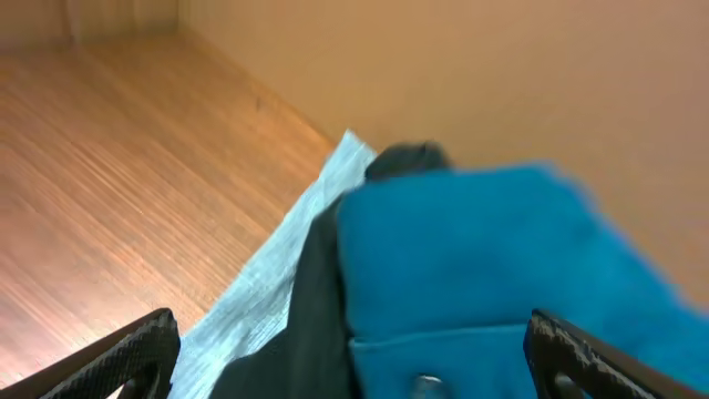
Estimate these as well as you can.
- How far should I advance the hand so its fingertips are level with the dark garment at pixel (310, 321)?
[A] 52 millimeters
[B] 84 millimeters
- A
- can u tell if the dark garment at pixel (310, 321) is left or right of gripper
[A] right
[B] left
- B
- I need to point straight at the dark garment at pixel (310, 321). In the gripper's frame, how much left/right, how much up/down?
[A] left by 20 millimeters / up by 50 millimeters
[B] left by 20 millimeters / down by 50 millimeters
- B
